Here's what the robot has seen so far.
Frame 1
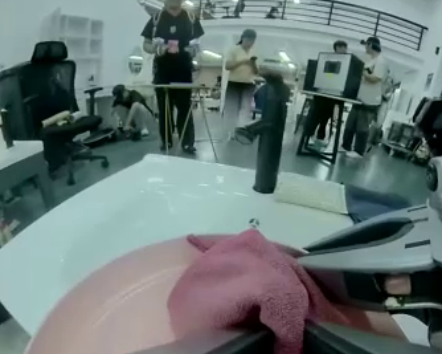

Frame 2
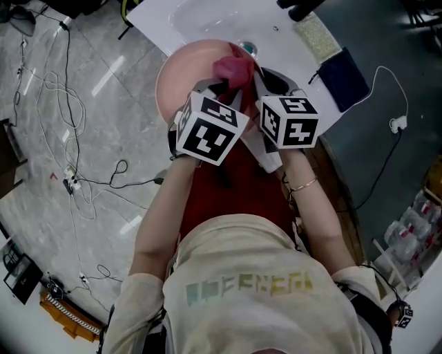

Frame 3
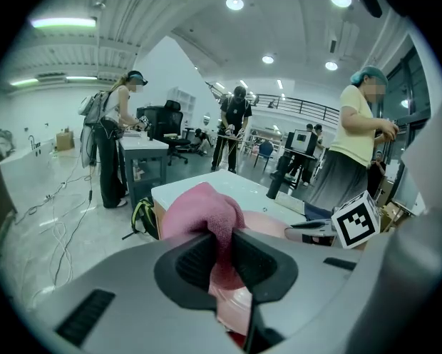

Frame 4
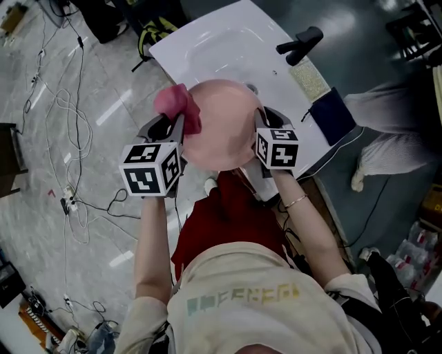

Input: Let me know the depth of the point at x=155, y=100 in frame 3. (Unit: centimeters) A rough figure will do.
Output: Close to 227 centimetres.
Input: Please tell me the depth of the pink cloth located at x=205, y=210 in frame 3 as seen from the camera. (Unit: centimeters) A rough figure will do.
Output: It's about 10 centimetres away.
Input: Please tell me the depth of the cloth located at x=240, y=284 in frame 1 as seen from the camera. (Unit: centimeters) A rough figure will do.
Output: 10 centimetres or so.
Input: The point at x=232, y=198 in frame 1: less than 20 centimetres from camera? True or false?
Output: false
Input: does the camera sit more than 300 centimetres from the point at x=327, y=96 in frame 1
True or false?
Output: false
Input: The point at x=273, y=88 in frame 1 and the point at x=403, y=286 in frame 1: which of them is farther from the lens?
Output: Probably the point at x=273, y=88 in frame 1.
